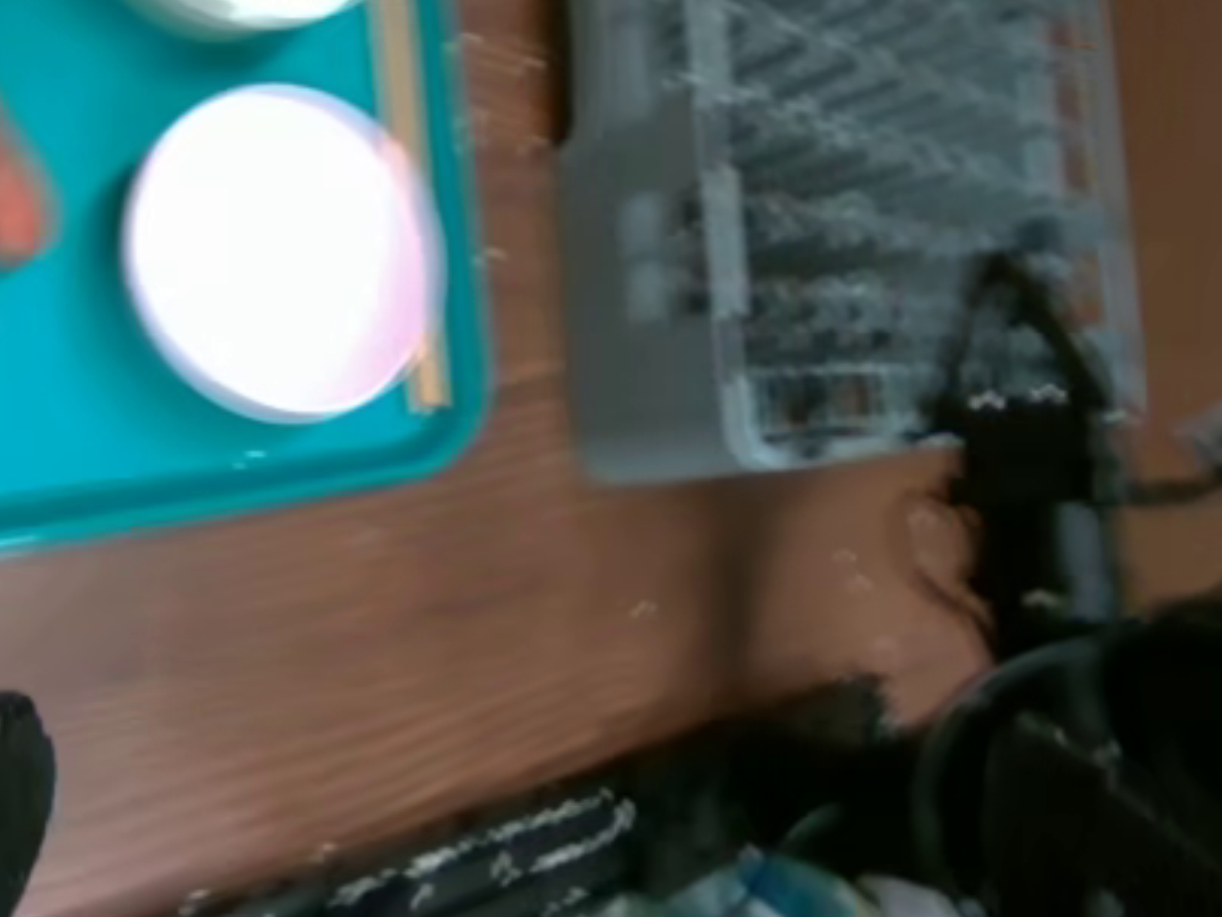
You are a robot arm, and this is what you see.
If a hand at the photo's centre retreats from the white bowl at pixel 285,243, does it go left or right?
right
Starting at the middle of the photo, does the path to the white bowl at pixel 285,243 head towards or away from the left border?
towards
